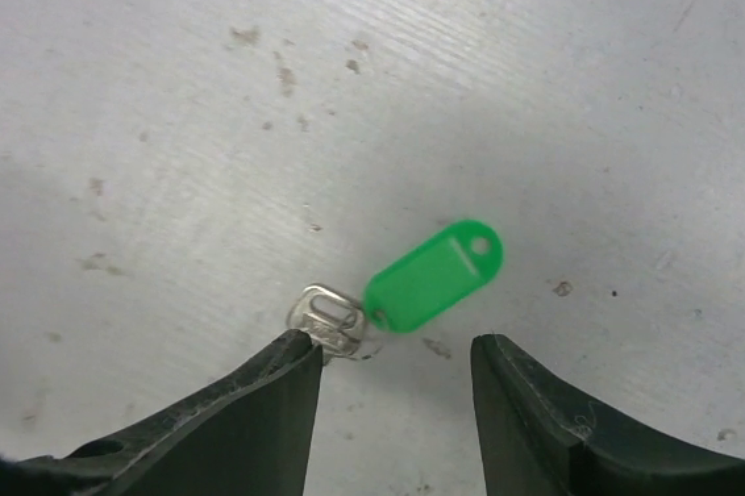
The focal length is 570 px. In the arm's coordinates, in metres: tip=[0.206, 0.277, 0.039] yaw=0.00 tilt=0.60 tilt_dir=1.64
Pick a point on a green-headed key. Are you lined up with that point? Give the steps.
Green-headed key: at (452, 263)
Where the gripper would land, going straight down: (399, 295)
Gap right in the picture ≈ 0.017 m
Gap up in the picture ≈ 0.011 m
Picture right, in the arm's axes = (cos(yaw), sin(yaw)) = (cos(0.00), sin(0.00)) = (1.000, 0.000)
Picture up, in the arm's axes = (-sin(yaw), cos(yaw)) = (0.000, 1.000)
Move = gap right * picture right + gap up * picture up = 0.017 * (1.000, 0.000) + 0.011 * (0.000, 1.000) = (0.017, 0.011) m
Target = tip + move = (0.206, 0.277) + (0.017, 0.011) = (0.223, 0.288) m
Length of the move = sqrt(0.017^2 + 0.011^2) = 0.02025 m
Lined up (within 0.02 m)? 0.02025 >= 0.02, so no
